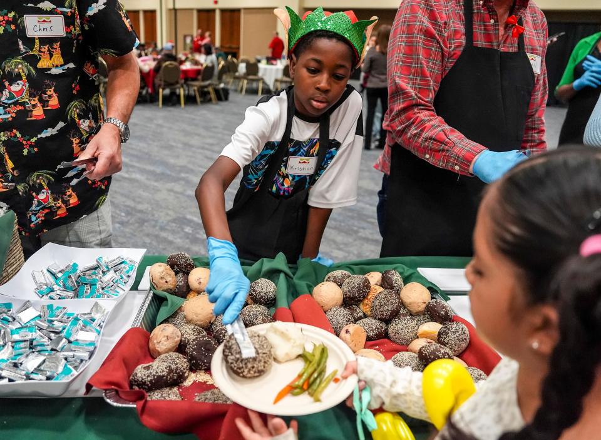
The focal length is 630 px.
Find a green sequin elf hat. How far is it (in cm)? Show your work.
Location: (327, 24)
Opposite edges: (273, 12), (370, 32)
Size in the image = √((370 − 273)² + (32 − 12)²) = 99 px
Physical size ≈ 26.0 cm
Distance from the camera = focal length × physical size ÷ size in the image = 630 × 26.0 ÷ 99 = 165.5 cm
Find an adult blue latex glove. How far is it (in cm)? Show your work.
Location: (226, 280)
Opposite edges: (220, 240), (231, 322)
Size in the image = √((231 − 220)² + (322 − 240)²) = 83 px
Physical size ≈ 17.7 cm
Distance from the camera = focal length × physical size ÷ size in the image = 630 × 17.7 ÷ 83 = 134.3 cm
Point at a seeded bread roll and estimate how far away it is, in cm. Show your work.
Location: (250, 362)
Opposite edges: (223, 353), (272, 358)
Size in the image = √((272 − 223)² + (358 − 353)²) = 49 px
Physical size ≈ 9.1 cm
Distance from the camera = focal length × physical size ÷ size in the image = 630 × 9.1 ÷ 49 = 117.0 cm
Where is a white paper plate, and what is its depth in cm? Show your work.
Location: (283, 376)
Opposite edges: (217, 386), (355, 358)
Size in the image = √((355 − 217)² + (386 − 358)²) = 141 px
Physical size ≈ 25.6 cm
Distance from the camera = focal length × physical size ÷ size in the image = 630 × 25.6 ÷ 141 = 114.4 cm
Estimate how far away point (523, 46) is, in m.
1.913
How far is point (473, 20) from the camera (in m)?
1.802
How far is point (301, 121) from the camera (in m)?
1.804
